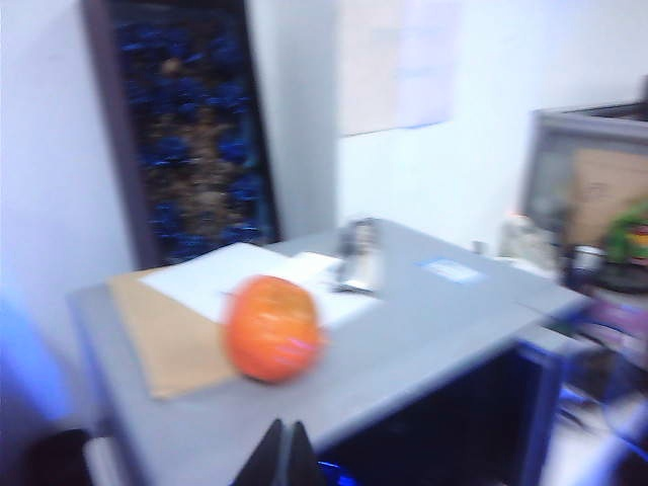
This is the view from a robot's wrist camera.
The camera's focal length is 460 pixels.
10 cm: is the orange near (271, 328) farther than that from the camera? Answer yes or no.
Yes
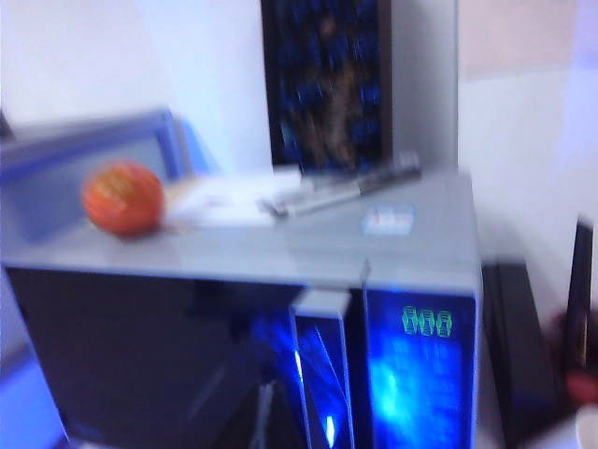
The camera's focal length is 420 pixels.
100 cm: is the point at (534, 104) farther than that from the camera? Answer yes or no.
No
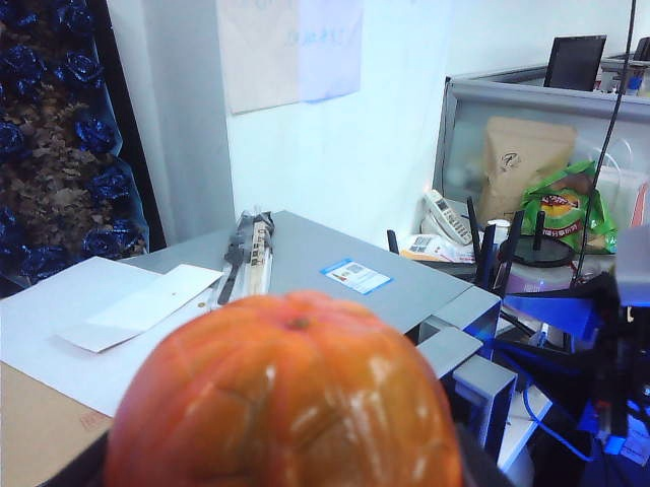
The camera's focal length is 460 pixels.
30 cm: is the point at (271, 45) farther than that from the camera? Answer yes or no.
Yes
